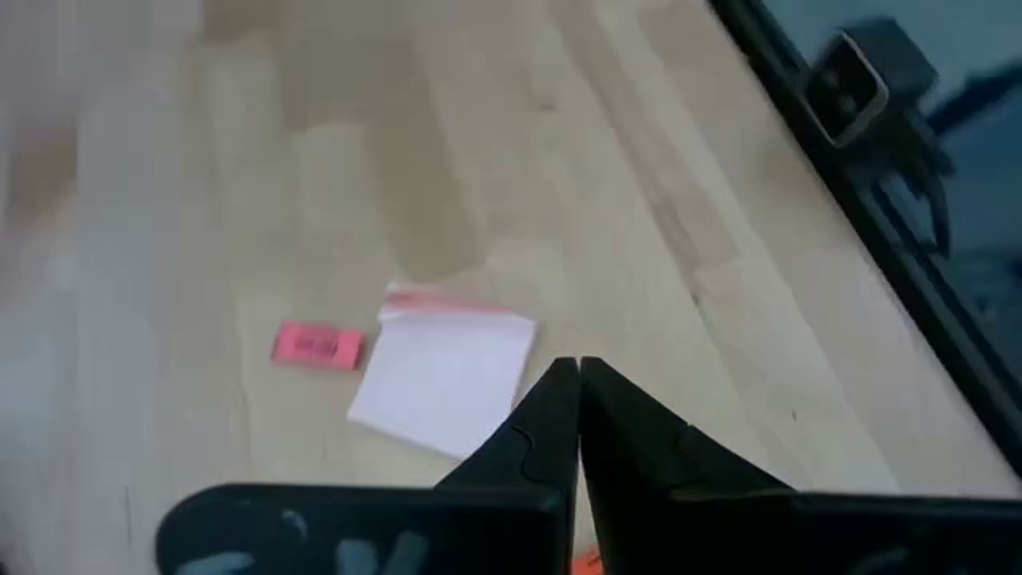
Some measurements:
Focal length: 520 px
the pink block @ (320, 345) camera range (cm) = 27
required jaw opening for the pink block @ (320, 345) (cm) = 2
